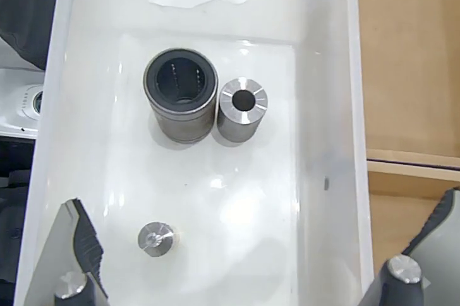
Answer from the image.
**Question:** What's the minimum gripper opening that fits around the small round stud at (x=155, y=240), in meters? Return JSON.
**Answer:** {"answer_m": 0.025}

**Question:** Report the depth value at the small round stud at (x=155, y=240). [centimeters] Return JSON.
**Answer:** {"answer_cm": 21.1}

